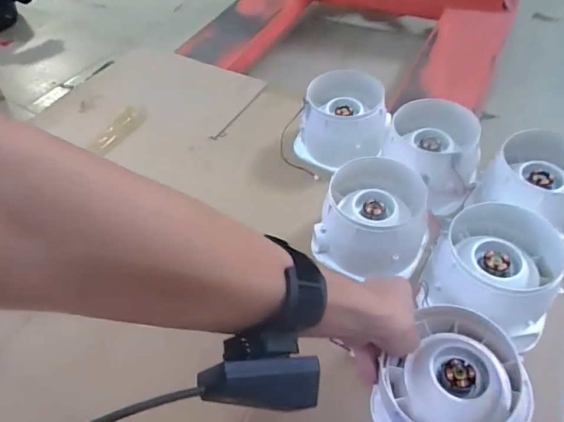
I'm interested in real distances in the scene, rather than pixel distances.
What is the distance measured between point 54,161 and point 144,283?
63 mm

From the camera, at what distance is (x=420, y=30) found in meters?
1.119

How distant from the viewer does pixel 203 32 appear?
40.98 inches

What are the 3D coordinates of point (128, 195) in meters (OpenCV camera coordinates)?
(-0.061, -0.006, 0.169)

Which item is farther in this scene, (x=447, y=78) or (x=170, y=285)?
(x=447, y=78)

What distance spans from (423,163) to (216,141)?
34.3cm

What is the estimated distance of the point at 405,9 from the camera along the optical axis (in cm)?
115.1

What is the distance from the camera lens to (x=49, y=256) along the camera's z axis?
0.155 meters

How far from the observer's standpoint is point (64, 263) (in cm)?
16.1

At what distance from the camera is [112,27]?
4.806 ft

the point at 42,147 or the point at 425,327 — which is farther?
the point at 425,327

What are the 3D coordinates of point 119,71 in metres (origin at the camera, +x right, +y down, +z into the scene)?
(-0.343, -0.296, 0.893)

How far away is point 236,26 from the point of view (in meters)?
1.041

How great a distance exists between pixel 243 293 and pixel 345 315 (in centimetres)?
10.6

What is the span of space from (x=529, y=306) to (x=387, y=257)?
14.8 cm

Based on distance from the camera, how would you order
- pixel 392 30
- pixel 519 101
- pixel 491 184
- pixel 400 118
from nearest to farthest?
pixel 491 184, pixel 400 118, pixel 392 30, pixel 519 101

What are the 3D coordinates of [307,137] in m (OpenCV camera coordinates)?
(0.039, -0.114, 0.650)

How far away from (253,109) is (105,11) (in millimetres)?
1023

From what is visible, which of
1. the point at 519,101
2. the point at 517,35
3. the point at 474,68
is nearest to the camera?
the point at 474,68

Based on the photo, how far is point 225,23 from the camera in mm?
1044

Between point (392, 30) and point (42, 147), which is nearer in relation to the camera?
point (42, 147)

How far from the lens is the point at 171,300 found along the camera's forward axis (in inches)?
7.84

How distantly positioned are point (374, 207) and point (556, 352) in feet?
0.818
